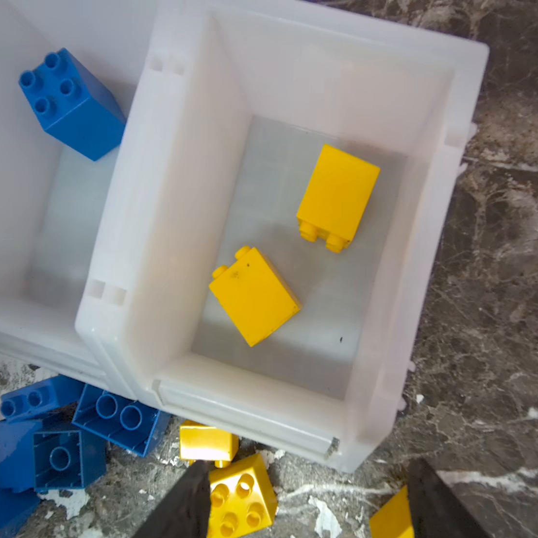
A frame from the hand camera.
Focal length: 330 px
If the robot must leave behind whichever item appears nearer the top of the photo, which of the yellow brick seen at (243,496) or the yellow lego seen at (343,178) does it take?
[a] the yellow brick [b] the yellow lego
=> [a] the yellow brick
In Hebrew reading order, which of the blue lego seen at (74,106) or the yellow lego seen at (343,178) would be read last?
[a] the yellow lego [b] the blue lego
=> [b] the blue lego
If I put my fingers on the left side of the blue lego seen at (74,106), from the camera's view, are they between the blue lego seen at (74,106) and the yellow brick seen at (243,496)?
[a] no [b] yes
=> [a] no
